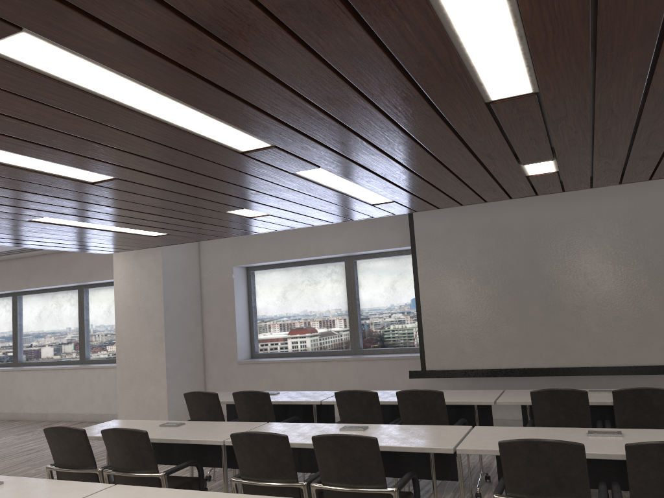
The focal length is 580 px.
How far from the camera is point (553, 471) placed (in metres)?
2.63

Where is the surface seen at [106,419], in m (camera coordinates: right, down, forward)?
(-3.72, 2.81, 9.48)

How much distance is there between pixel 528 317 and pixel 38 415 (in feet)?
28.0

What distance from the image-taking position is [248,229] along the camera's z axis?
234 inches

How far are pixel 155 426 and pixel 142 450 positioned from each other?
0.87 meters

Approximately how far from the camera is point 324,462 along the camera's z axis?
310cm

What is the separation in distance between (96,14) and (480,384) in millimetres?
6453

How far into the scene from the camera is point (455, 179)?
417 cm

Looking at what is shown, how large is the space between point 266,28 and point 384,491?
2327 mm

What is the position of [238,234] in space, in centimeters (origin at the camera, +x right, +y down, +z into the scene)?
(-101, -16, 623)

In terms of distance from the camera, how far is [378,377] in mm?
7642

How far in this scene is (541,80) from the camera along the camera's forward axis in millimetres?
2363

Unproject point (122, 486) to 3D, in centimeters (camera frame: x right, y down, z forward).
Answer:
(-105, 118, 287)

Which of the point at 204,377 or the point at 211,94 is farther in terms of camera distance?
the point at 204,377

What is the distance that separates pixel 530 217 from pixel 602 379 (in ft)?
6.68

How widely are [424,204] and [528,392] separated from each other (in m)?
1.83

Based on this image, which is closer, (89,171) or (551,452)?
(551,452)

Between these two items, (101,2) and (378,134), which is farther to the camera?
(378,134)

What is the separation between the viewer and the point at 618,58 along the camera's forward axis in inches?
86.5

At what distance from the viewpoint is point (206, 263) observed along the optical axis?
8.90 m

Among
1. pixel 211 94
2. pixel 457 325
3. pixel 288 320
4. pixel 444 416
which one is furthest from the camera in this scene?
pixel 288 320

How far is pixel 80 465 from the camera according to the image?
3.86m

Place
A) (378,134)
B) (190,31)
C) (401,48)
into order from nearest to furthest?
(190,31) → (401,48) → (378,134)
